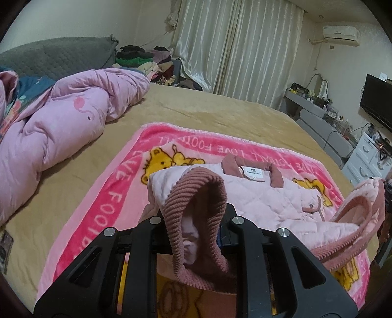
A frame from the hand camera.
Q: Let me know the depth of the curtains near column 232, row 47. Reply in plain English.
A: Roughly 1.957 m from the viewpoint.
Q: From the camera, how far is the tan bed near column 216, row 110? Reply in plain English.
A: Close to 1.067 m.
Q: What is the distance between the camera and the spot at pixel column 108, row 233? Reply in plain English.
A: The camera is 0.063 m from the spot at pixel column 108, row 233.
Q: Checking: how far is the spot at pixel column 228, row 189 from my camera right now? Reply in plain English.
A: It's about 0.356 m away.
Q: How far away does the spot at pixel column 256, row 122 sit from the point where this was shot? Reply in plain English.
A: 1.027 m from the camera.
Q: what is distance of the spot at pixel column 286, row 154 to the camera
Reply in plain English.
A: That's 0.676 m.
